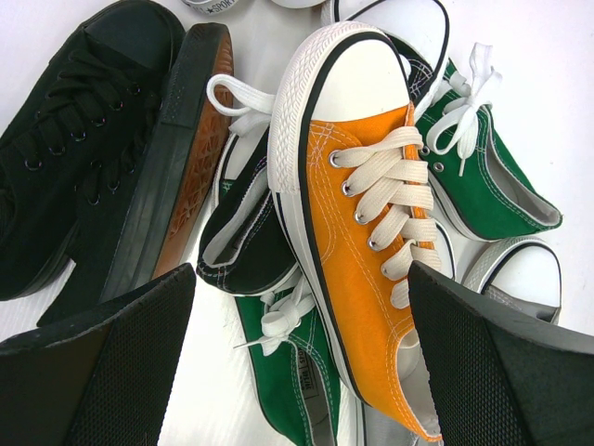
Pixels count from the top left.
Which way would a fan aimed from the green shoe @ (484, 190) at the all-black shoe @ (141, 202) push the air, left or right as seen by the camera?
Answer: Left
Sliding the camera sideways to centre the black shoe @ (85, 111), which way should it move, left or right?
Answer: Left
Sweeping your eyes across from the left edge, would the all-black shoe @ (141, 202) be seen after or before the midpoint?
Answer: Before
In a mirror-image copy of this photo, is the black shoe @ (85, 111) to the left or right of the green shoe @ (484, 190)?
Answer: Right
